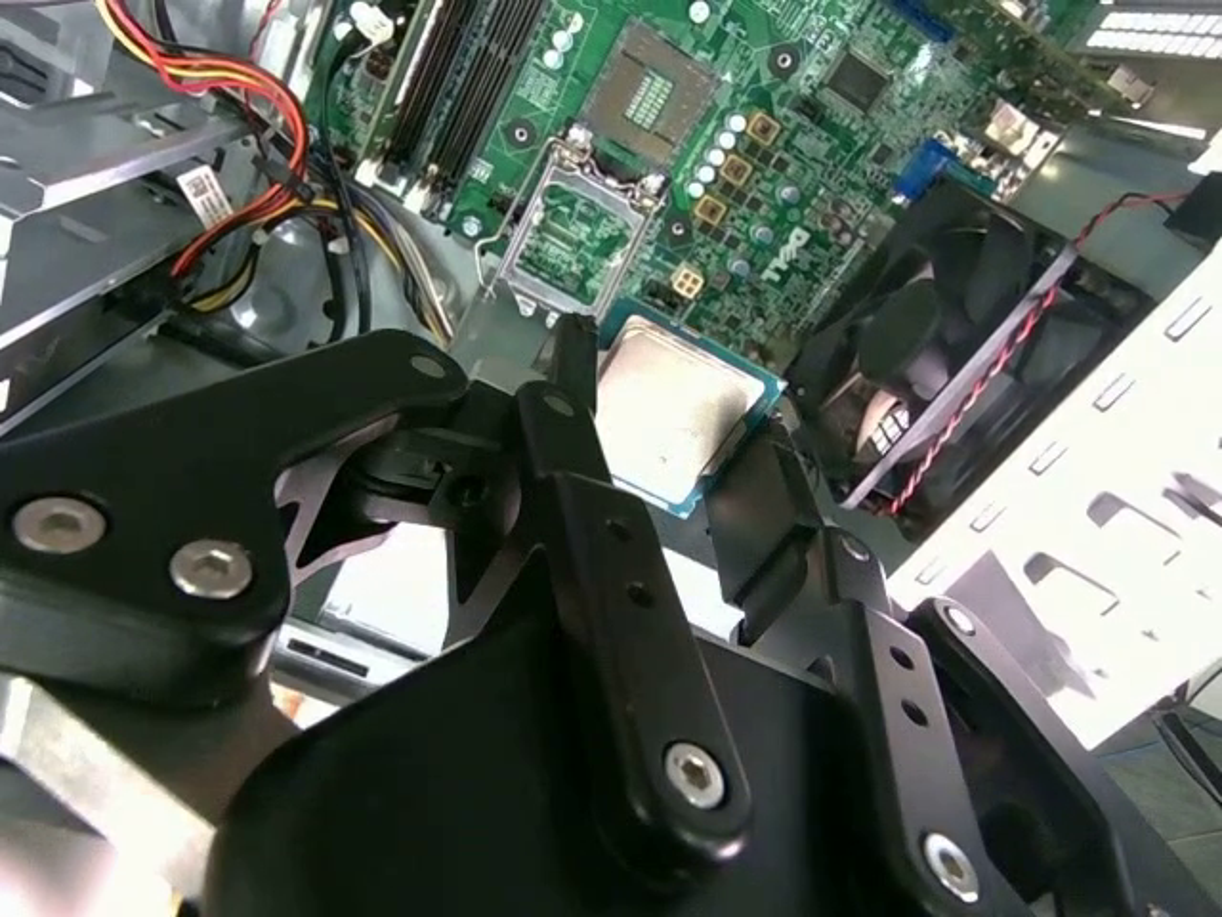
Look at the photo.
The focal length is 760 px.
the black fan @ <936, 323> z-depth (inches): 8.8
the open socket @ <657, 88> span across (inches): 1.6
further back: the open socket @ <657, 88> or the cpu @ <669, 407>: open socket
